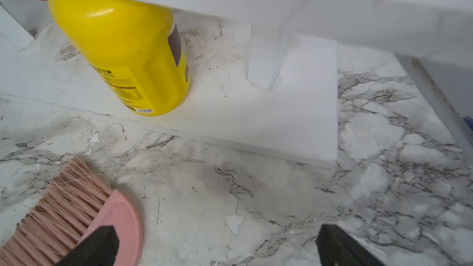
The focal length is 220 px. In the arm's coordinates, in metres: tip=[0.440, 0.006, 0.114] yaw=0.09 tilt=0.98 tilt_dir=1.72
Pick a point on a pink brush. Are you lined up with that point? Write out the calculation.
Pink brush: pixel (61, 209)
Where the gripper would land if it went straight down: (221, 244)
Gap right in the image ≈ -0.140 m
Gap up in the image ≈ 0.025 m
Image right, in the arm's axes = (cos(yaw), sin(yaw)) = (cos(0.09), sin(0.09)) = (0.996, 0.090)
Image up, in the arm's axes = (-sin(yaw), cos(yaw)) = (-0.090, 0.996)
Move = gap right × image right + gap up × image up = -0.140 × (0.996, 0.090) + 0.025 × (-0.090, 0.996) = (-0.142, 0.012) m
Target = tip + move = (0.440, 0.006) + (-0.142, 0.012) = (0.298, 0.018) m
Distance to move = √((-0.142)² + 0.012²) = 0.143 m
Lined up (within 0.02 m)? 0.143 ≥ 0.02, so no
